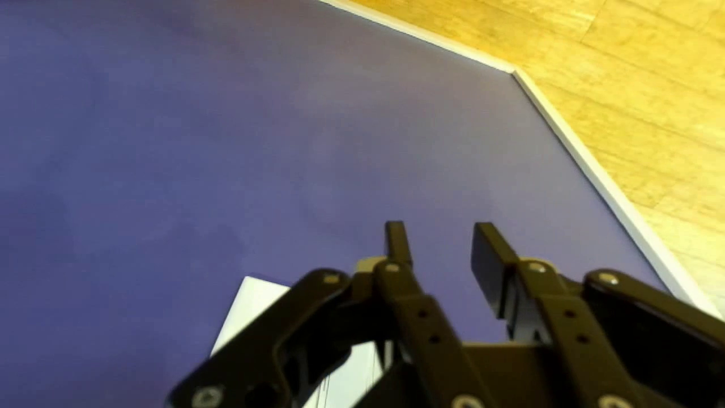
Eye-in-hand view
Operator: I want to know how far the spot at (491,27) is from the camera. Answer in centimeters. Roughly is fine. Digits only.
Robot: 128
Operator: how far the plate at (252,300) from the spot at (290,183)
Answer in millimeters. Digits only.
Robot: 146
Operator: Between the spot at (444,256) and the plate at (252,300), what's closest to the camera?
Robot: plate at (252,300)
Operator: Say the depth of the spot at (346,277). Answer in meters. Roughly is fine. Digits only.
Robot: 0.12
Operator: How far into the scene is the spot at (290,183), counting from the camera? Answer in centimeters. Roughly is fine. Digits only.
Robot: 41
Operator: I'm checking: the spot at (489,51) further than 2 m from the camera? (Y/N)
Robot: N
